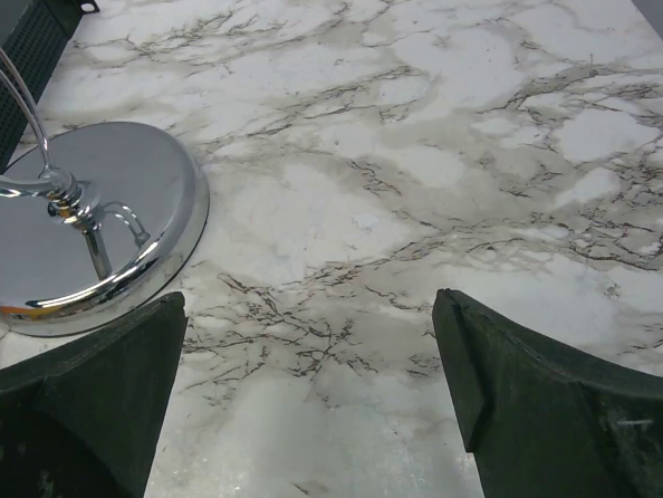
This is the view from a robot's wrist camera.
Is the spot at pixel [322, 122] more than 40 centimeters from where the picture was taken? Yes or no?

No

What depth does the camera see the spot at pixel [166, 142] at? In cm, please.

27.4

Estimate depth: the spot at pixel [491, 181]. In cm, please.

25.1

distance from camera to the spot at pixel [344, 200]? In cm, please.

25.6

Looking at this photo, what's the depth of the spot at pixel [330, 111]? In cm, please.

29.9

